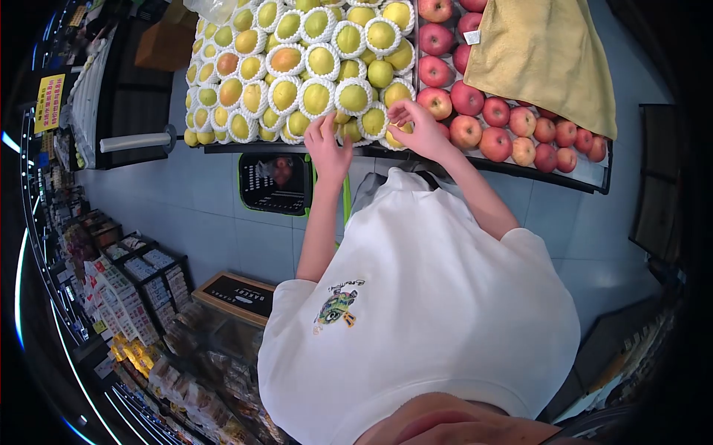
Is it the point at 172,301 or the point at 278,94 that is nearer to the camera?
the point at 278,94

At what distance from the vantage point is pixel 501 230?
373 millimetres

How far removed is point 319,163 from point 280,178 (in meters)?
1.210

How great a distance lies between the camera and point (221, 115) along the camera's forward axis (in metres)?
0.541

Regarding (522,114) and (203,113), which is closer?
(522,114)

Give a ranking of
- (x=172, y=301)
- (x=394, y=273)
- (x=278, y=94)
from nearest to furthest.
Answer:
(x=394, y=273)
(x=278, y=94)
(x=172, y=301)

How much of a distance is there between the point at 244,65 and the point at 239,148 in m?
0.393

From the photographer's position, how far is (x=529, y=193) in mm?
1231

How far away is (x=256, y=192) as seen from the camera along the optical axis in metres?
1.429

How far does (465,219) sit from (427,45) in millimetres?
371

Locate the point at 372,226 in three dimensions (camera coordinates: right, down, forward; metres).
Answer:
(0.046, 0.029, 0.385)

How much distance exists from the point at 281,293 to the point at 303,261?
0.092 m

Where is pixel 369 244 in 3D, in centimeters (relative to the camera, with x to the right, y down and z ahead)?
(3.8, 5.6, 35.5)

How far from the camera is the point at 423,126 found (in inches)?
14.44

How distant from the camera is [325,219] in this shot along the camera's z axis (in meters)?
0.477

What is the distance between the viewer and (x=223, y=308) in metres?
1.409

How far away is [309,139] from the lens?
1.443ft

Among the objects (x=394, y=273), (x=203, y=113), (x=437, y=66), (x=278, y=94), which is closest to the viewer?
(x=394, y=273)

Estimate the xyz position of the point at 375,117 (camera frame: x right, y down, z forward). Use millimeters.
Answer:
(68, -206, 484)

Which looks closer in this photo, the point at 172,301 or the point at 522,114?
the point at 522,114

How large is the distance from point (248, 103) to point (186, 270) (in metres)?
2.528

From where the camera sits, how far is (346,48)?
0.396 meters

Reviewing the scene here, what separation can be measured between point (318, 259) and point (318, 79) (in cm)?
38.2
